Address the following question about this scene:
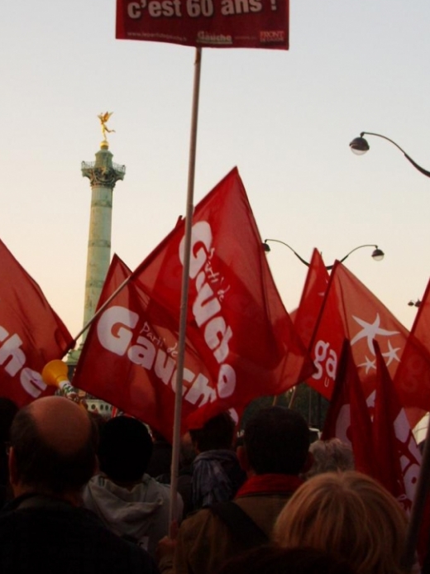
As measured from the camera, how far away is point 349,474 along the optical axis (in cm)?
294

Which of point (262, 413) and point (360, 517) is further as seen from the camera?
point (262, 413)

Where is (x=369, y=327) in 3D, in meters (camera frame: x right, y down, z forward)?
(1.48, 0.39, 10.44)

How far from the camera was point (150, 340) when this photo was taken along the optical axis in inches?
289

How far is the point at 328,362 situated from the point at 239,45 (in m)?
4.03

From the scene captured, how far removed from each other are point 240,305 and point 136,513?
2730 millimetres

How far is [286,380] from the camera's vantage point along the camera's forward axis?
274 inches

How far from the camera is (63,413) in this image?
10.1ft

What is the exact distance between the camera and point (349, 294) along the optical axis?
10.4 m

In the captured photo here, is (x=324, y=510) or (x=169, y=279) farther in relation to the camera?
(x=169, y=279)

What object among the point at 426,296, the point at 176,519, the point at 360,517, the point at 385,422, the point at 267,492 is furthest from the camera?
the point at 426,296

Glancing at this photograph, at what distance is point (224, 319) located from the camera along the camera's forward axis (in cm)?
703

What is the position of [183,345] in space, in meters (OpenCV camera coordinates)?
(-0.17, 0.31, 5.67)

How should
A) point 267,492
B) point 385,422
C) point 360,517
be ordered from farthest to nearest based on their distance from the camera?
1. point 385,422
2. point 267,492
3. point 360,517

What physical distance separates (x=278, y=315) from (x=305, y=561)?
214 inches

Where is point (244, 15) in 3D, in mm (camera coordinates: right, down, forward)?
(187, -1727, 6842)

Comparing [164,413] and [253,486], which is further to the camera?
[164,413]

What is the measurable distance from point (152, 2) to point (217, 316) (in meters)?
2.03

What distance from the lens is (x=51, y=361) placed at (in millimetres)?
9122

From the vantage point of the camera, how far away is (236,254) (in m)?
7.33

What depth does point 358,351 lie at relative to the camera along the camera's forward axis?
10.5 meters

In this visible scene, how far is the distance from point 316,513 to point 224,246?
185 inches

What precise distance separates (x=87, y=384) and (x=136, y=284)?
2.90ft
